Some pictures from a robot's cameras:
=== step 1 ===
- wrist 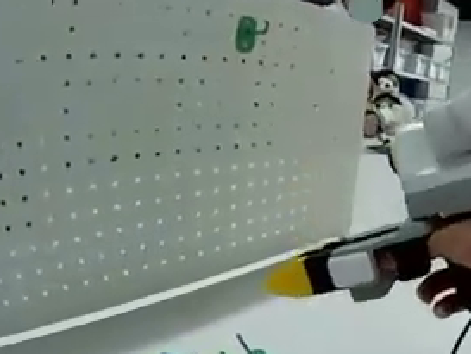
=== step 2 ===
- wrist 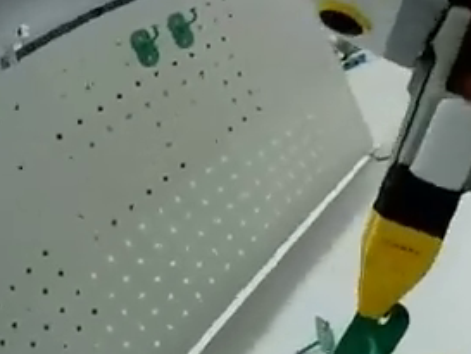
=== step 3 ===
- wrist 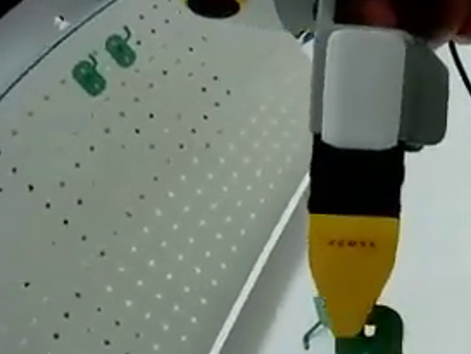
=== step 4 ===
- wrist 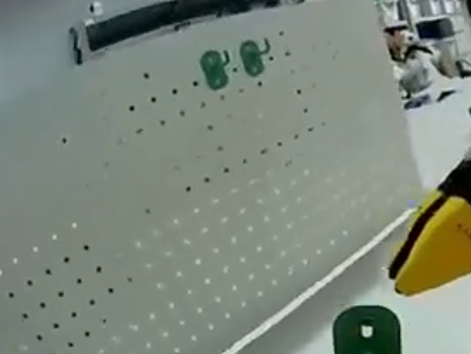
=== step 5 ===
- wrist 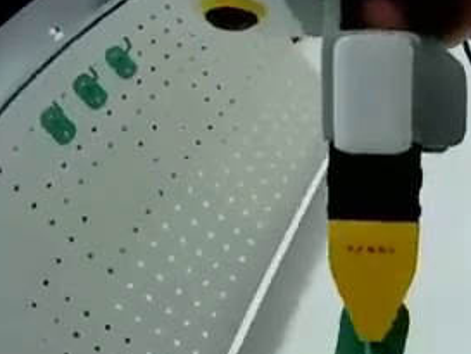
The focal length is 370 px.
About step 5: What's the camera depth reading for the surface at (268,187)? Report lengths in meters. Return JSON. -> {"answer_m": 0.485}
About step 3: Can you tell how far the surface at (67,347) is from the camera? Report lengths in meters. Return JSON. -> {"answer_m": 0.327}
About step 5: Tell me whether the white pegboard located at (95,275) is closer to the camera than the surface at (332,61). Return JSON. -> {"answer": false}
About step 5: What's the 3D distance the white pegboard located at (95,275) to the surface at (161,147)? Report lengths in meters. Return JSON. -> {"answer_m": 0.157}
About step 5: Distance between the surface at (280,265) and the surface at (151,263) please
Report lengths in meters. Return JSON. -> {"answer_m": 0.172}
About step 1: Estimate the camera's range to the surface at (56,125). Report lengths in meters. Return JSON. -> {"answer_m": 0.331}
